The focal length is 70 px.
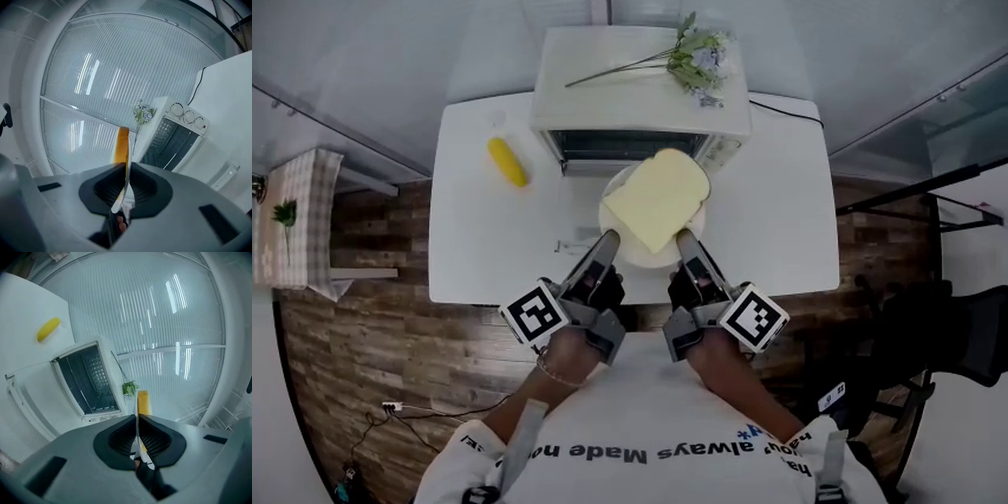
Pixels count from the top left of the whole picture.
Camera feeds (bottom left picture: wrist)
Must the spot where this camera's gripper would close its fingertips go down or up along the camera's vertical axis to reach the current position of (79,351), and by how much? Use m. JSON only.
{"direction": "up", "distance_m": 0.154}

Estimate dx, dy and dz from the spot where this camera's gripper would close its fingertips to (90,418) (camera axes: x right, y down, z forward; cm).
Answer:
(-22.1, 16.9, 25.8)

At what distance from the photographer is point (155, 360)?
0.545m

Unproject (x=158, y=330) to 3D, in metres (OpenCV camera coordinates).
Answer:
(0.231, -0.345, 0.455)

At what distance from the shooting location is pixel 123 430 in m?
0.072

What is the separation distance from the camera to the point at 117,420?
0.085 m

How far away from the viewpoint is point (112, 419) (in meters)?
0.086

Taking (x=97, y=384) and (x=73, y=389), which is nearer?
(x=73, y=389)

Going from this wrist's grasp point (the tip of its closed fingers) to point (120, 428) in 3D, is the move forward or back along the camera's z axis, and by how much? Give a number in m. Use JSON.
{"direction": "back", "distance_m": 0.039}

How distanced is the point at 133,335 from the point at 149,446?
556 mm

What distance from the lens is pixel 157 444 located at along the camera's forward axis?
61 millimetres

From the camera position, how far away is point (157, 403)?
727 mm

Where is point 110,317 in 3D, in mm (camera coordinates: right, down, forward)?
(-114, -411, 421)

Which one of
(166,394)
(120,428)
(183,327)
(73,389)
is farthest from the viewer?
(166,394)

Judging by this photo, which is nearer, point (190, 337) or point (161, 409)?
point (190, 337)

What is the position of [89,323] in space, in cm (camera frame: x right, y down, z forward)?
(-26.0, -37.6, 43.0)

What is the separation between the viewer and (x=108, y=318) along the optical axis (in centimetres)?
42.4

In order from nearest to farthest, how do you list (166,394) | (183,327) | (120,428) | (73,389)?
(120,428) → (73,389) → (183,327) → (166,394)

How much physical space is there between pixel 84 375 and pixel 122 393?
287mm

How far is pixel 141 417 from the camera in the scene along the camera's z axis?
91 millimetres

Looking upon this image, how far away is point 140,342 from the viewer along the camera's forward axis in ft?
1.609

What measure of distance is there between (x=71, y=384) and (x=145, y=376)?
515mm

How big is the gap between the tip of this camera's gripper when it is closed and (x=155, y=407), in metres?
0.762

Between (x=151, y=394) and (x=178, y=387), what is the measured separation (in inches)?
11.82

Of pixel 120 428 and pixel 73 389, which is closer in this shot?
pixel 120 428

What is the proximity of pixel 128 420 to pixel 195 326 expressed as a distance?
85.8 cm

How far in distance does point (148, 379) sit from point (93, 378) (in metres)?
0.438
